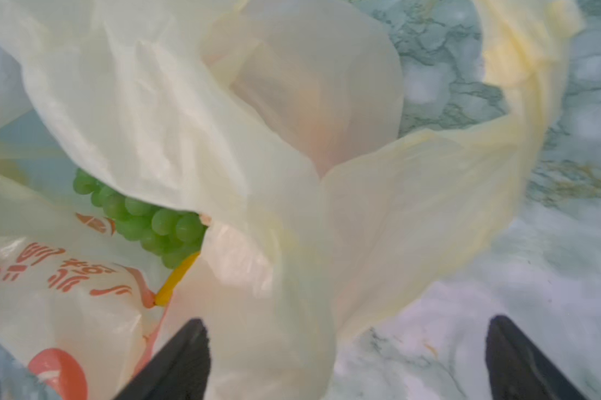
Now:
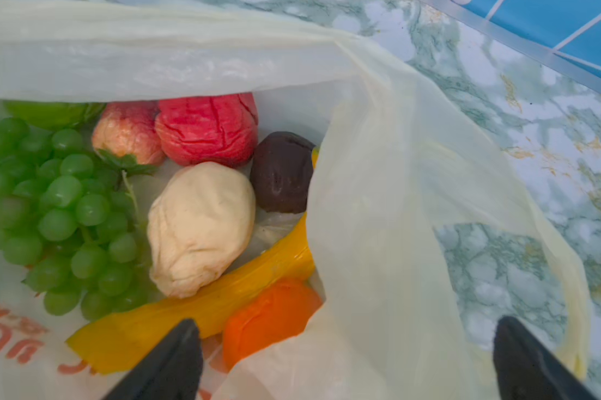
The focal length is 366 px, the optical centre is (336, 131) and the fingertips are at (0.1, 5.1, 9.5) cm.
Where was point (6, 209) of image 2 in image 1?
[110, 205]
